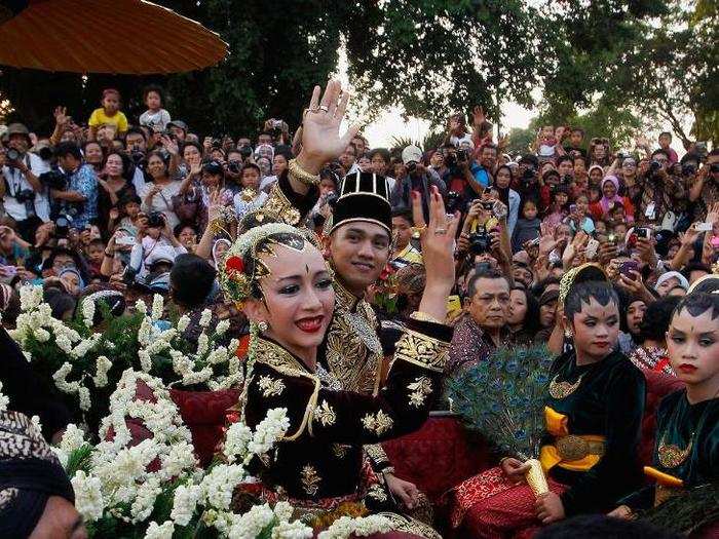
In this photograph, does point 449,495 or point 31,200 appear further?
point 31,200

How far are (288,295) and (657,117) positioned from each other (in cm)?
3271

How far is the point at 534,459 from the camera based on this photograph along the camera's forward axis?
4406 millimetres

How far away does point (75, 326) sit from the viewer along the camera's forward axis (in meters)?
5.02

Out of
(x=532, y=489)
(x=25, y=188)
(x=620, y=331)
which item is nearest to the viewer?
(x=532, y=489)

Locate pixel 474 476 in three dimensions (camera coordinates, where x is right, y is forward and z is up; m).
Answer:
(0.56, 4.68, -1.02)

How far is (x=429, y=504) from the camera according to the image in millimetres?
4160

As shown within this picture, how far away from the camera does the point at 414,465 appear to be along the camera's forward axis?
4809 mm

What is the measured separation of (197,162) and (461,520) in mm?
7510

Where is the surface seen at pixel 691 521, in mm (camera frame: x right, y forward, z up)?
(1169, 3363, -886)

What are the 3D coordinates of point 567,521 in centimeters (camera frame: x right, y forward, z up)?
(29, 134, -35)

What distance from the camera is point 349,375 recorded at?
12.4 feet

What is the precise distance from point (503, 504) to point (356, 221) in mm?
1452

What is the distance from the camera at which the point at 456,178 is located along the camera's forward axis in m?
12.1

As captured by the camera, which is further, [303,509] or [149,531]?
[303,509]

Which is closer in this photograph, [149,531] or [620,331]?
[149,531]

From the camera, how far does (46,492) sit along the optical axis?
1.59 metres

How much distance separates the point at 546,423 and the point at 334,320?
1224mm

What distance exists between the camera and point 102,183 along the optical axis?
35.3ft

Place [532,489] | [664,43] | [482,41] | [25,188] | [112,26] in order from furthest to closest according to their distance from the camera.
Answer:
[664,43]
[482,41]
[25,188]
[532,489]
[112,26]

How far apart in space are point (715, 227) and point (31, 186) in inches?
280

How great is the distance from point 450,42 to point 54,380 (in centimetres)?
1696

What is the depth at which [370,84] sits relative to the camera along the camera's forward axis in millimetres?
21703
